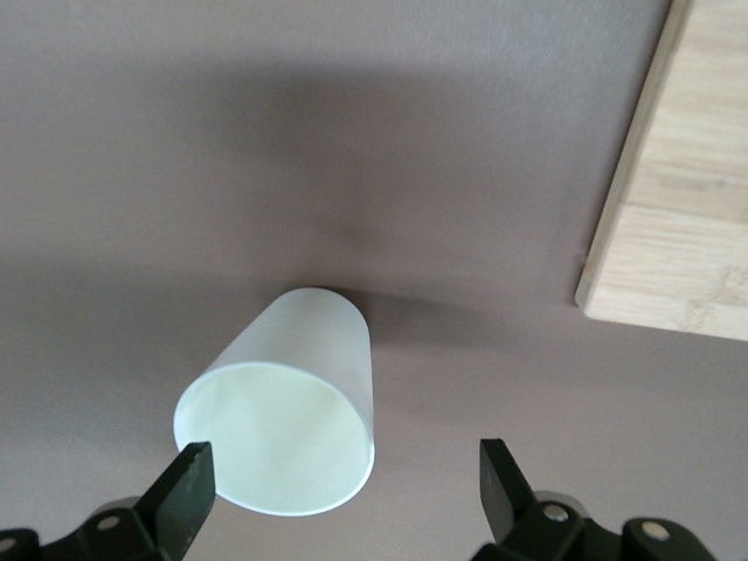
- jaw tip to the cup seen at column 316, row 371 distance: 3.3 centimeters.
